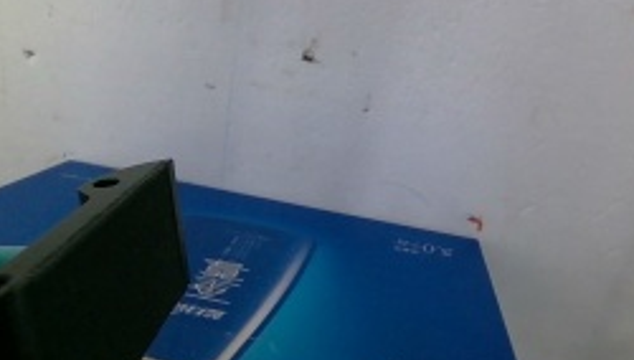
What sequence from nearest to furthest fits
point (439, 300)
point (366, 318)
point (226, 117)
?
point (366, 318), point (439, 300), point (226, 117)

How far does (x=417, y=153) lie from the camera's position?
0.312 meters

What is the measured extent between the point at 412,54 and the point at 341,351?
0.554 feet

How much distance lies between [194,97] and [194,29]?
37mm

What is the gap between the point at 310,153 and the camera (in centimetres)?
32.0

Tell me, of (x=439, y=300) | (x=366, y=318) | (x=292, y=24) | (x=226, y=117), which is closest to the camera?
(x=366, y=318)

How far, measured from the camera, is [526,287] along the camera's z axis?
0.327 m

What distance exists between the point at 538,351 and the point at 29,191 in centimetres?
30.3

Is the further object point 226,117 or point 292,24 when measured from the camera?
point 226,117

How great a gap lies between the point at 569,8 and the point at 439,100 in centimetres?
8.5

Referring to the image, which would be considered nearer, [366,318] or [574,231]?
[366,318]

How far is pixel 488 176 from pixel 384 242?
7.4 centimetres

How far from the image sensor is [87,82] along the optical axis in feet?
1.071

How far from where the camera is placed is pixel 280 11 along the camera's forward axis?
0.984 ft

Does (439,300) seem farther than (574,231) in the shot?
No

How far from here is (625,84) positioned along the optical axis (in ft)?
0.932

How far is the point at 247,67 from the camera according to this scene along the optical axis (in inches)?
12.25

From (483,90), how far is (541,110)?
0.116ft

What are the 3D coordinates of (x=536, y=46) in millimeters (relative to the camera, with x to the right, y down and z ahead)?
(120, -73, 286)

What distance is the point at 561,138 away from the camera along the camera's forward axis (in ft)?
0.976

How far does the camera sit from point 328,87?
12.13 inches

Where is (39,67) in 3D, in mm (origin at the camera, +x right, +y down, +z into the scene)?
(-152, -63, 328)

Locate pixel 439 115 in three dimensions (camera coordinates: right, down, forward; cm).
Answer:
(7.0, -3.6, 30.4)
